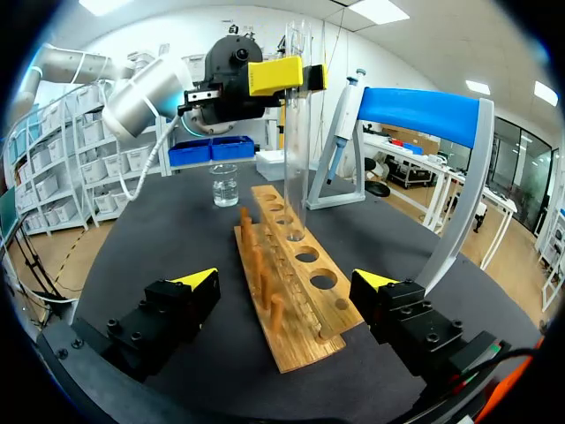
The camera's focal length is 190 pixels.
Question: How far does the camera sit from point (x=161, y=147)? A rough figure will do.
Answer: 142 cm

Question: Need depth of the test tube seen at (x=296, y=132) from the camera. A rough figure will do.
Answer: 13 cm

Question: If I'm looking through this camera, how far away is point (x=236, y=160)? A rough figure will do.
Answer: 172 cm

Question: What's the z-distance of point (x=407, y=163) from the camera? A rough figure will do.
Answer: 269 cm

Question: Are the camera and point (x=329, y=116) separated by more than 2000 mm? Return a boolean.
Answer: true

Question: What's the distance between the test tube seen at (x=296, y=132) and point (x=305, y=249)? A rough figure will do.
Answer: 10 cm

